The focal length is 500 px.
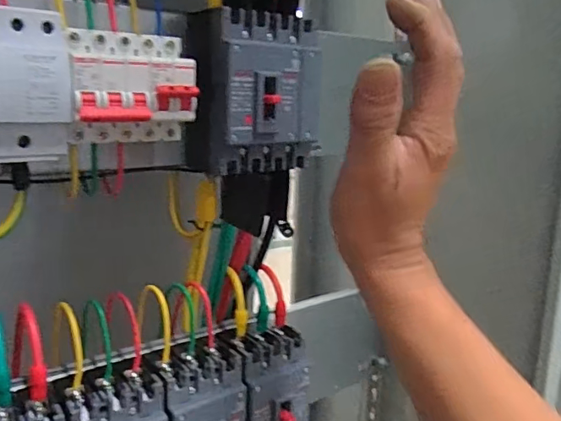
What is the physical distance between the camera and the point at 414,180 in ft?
0.950

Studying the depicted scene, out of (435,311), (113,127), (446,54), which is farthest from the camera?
(113,127)

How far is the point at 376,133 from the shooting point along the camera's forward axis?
27.1 cm

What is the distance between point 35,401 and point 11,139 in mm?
204

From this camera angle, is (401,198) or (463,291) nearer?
(401,198)

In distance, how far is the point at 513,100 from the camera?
57.1cm

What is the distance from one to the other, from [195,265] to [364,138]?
0.819 ft

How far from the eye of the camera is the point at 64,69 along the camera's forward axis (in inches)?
11.96

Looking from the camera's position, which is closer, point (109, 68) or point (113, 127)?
point (109, 68)

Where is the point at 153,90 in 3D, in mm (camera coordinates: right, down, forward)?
(-89, -84, 342)

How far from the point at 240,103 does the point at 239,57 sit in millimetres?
35

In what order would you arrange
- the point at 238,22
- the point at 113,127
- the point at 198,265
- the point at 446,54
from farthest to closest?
the point at 198,265, the point at 238,22, the point at 113,127, the point at 446,54

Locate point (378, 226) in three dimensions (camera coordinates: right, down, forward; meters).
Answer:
(0.056, 0.009, 0.298)

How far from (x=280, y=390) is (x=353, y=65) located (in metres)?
0.429

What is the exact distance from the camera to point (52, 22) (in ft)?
1.020

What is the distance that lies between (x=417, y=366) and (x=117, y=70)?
0.875 ft

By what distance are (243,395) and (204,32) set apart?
1.044 feet

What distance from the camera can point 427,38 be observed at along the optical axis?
0.280m

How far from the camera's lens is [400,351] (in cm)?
31.7

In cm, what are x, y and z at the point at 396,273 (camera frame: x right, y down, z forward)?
(6.8, 3.7, 30.7)

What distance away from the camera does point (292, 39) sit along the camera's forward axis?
42.7cm

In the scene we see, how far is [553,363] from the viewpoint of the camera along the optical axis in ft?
1.699

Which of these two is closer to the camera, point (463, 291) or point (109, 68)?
point (109, 68)
